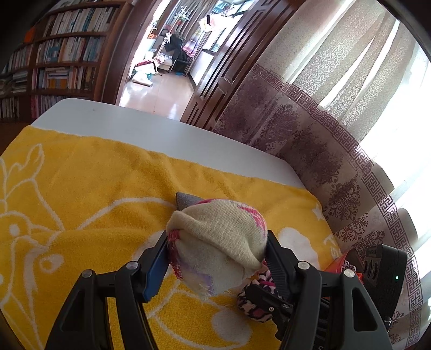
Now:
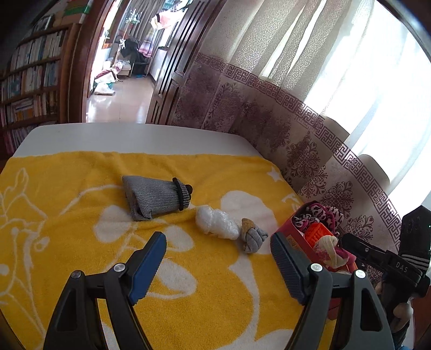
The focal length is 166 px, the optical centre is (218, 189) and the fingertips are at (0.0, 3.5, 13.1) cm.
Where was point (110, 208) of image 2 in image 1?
[157, 235]
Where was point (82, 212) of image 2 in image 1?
[116, 233]
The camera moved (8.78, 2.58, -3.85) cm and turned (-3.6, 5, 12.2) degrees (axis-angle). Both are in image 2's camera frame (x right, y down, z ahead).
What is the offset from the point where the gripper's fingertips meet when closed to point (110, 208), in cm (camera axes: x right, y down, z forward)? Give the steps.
Same point in image 1: (157, 235)
Lens distortion: too large to triangulate
Depth ≈ 20.3 cm
Right of the camera ≈ -15.7 cm
Down from the camera ≈ 2.7 cm
From the fingertips = (right, down, depth) − fingertips = (-15.7, 2.7, 20.3) − (0.0, 3.5, 13.1) = (-15.7, -0.8, 7.2) cm
Would closing now pinch that exact spot? no
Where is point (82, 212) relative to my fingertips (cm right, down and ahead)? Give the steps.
Same point in image 1: (116, 233)
Lens distortion: large, but it mostly cancels out here
Corrected for the turn = (116, 233) rotated by (3.6, -5, -12.2) degrees = (108, 247)
Shift in y = 247 − 212 = 35 px
Pixels from centre = 247 − 189 = 58 px
Depth = (focal length × move down − pixels from centre × move ahead) / shift = (166 × 2.58 − 58 × (-3.85)) / 35 = (428.28 − (-223.3)) / 35 = 651.58 / 35 = 18.6 cm
Right of the camera ≈ -20.4 cm
Down from the camera ≈ 3.5 cm
From the fingertips = (right, down, depth) − fingertips = (-20.4, 3.5, 18.6) − (0.0, 3.5, 13.1) = (-20.4, 0.0, 5.5) cm
Would closing now pinch that exact spot? no
